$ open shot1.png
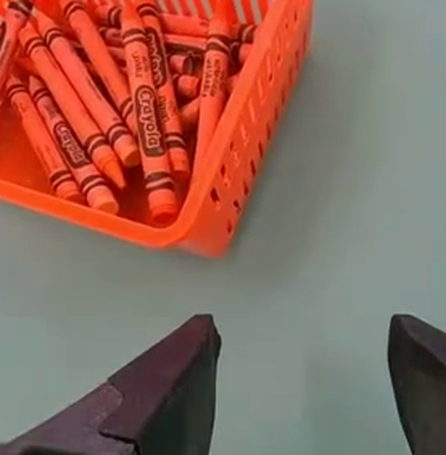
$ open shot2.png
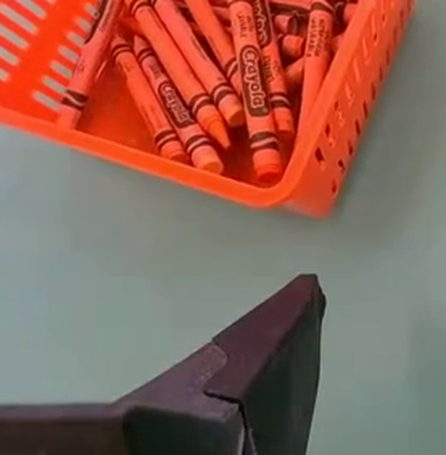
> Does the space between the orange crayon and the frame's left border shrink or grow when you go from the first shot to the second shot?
grow
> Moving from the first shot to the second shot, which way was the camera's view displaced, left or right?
left
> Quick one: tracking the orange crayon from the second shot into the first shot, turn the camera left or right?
left
